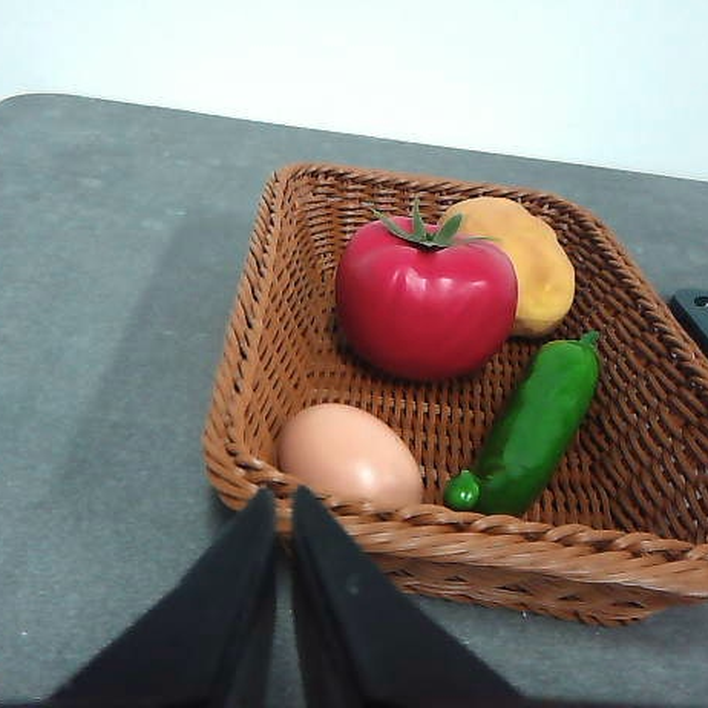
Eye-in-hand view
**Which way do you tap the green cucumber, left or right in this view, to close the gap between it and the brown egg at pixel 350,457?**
left

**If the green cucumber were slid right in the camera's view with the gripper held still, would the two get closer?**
no

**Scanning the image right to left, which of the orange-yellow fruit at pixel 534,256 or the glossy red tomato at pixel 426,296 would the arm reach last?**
the glossy red tomato

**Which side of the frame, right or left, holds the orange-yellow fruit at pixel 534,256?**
right

